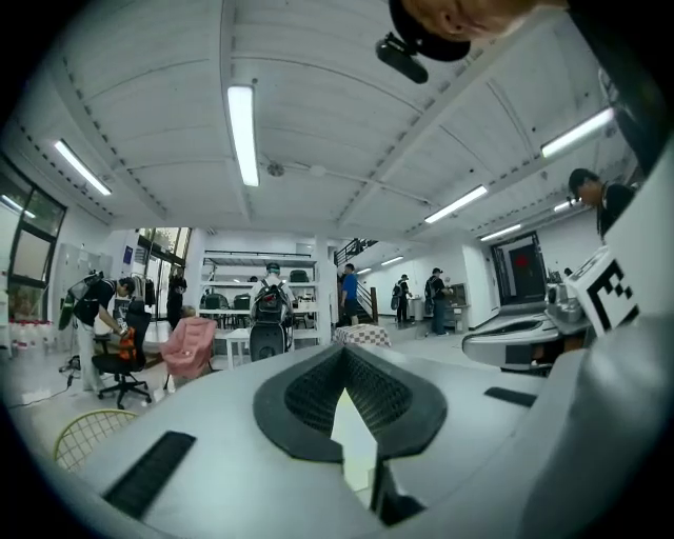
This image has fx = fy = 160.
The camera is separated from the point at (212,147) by 1.3 m.
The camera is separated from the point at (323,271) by 3.1 m.
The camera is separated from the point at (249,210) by 2.6 m.
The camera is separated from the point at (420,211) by 3.1 m.
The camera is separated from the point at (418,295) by 5.0 m.
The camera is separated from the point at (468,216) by 3.2 m.
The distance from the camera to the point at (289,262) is 2.7 m.
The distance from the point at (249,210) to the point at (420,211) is 3.4 m.
